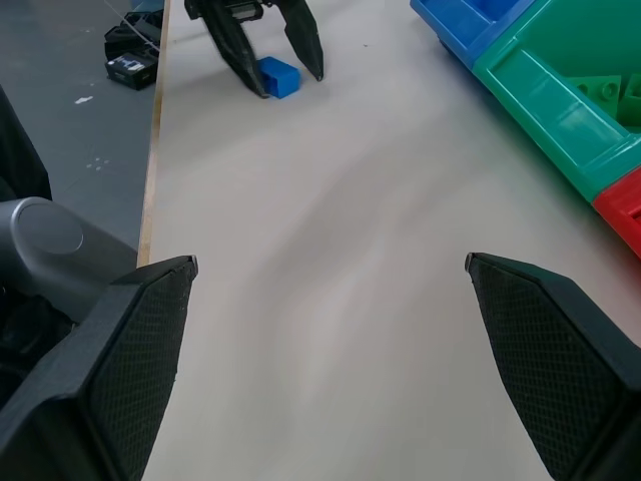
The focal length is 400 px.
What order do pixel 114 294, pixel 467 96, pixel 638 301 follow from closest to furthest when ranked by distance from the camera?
pixel 114 294, pixel 638 301, pixel 467 96

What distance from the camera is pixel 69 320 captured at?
0.338 m

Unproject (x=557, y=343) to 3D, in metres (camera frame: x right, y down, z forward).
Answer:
(0.042, 0.018, 0.068)

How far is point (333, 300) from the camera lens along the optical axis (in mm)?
174

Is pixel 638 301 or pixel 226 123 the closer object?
pixel 638 301

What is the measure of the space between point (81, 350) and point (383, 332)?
0.123 metres

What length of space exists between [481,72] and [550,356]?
0.214 meters

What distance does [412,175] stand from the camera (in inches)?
8.83

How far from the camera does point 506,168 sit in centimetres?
22.4

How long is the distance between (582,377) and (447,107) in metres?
0.240

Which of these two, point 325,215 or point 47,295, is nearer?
point 325,215

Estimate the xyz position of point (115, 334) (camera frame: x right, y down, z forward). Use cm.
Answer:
(-3.1, 1.5, 6.2)

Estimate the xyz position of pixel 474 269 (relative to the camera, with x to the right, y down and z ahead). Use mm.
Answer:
(41, 8, 101)

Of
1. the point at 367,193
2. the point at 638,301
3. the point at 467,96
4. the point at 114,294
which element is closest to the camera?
the point at 114,294

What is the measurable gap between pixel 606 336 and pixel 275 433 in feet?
0.363

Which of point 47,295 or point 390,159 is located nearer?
point 390,159

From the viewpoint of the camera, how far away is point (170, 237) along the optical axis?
0.200 meters

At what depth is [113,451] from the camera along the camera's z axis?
0.060 metres

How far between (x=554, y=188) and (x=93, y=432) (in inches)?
9.04

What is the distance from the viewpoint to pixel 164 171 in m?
0.232

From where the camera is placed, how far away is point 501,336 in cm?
8.6

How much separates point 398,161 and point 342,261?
0.265 feet

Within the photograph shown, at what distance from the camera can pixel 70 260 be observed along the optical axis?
13.52 inches
